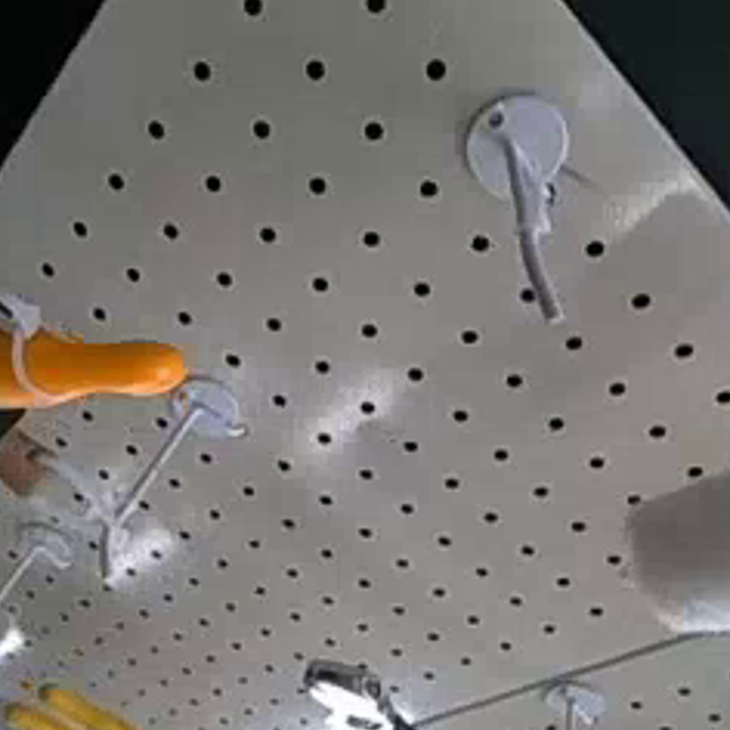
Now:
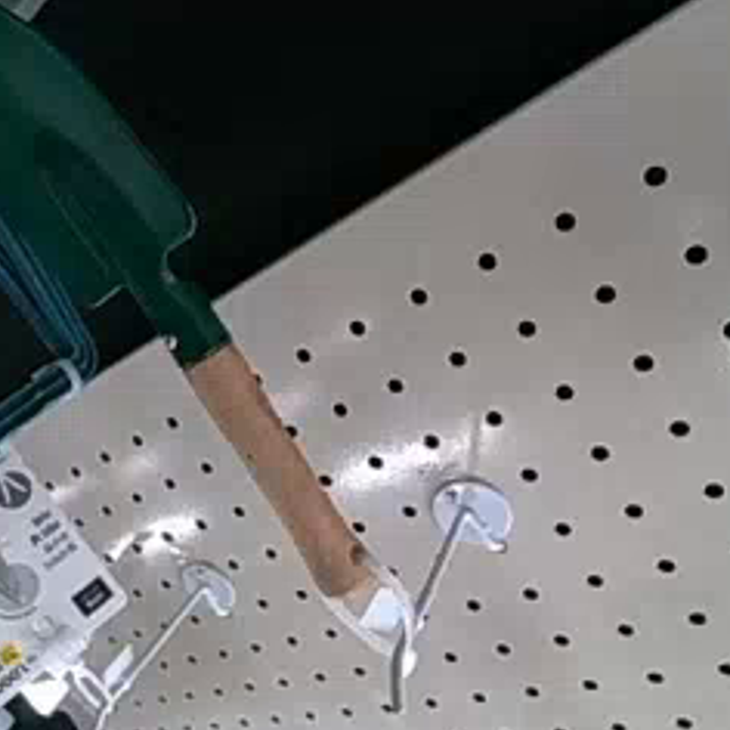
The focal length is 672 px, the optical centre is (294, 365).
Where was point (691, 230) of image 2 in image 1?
[247, 110]
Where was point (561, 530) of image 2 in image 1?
[279, 402]
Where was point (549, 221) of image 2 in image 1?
[142, 132]
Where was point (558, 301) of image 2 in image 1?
[181, 200]
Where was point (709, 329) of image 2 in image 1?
[300, 191]
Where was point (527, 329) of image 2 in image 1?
[174, 232]
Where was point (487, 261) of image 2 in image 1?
[118, 181]
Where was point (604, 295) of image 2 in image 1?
[216, 185]
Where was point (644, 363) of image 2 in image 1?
[270, 235]
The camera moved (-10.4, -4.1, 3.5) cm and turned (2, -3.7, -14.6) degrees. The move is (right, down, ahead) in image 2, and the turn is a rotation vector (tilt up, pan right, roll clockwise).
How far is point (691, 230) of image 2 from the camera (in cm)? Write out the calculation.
In image 1: (247, 110)
Lens distortion: small
Without the rotation = (247, 110) rotated by (-2, 3.7, 14.6) degrees = (352, 138)
Shift in x = 352 - 691 = -339 px
Pixels from centre = 352 - 294 = 58 px
Depth = (focal length × move right - pixels from centre × move ahead) / shift = (672 × (-10.4) - 58 × 3.5) / (-339) = (-6988.8 - 203) / (-339) = -7191.8 / (-339) = 21.2 cm
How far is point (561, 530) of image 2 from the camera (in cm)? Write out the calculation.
In image 1: (279, 402)
Lens distortion: small
Without the rotation = (279, 402) rotated by (-2, 3.7, 14.6) degrees = (310, 426)
Shift in x = 310 - 561 = -251 px
Pixels from centre = 310 - 294 = 16 px
Depth = (focal length × move right - pixels from centre × move ahead) / shift = (672 × (-10.4) - 16 × 3.5) / (-251) = (-6988.8 - 56) / (-251) = -7044.8 / (-251) = 28.1 cm
